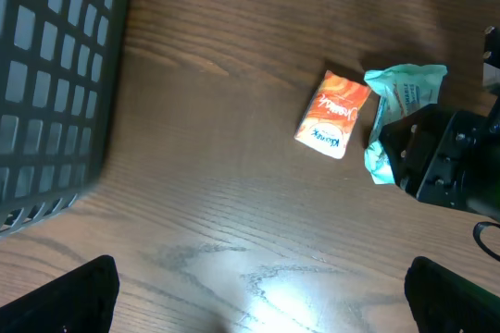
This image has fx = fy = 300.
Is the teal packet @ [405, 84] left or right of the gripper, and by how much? right: 5.4 in
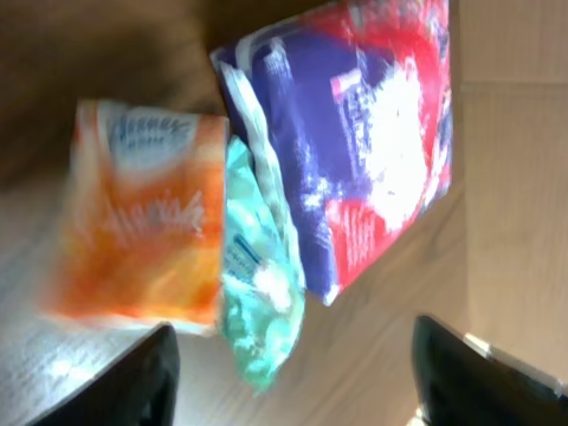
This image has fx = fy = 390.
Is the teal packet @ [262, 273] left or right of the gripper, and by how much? left: 0.5 in
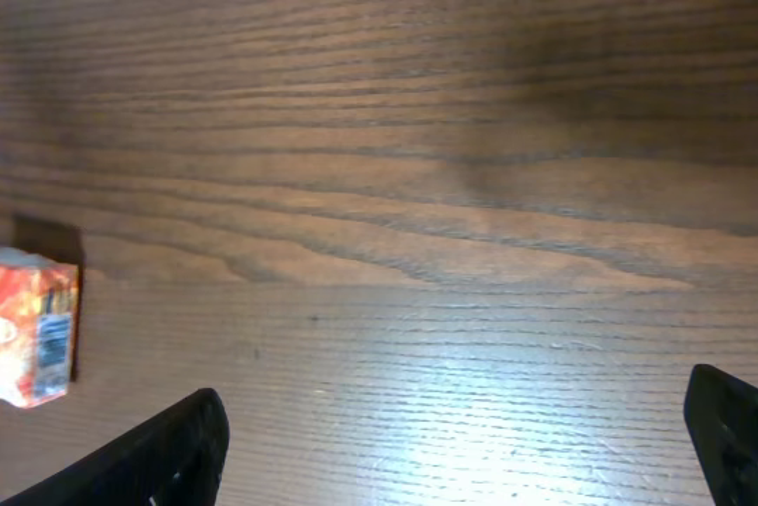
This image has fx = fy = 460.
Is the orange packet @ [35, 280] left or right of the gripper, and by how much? left: 8.0 in
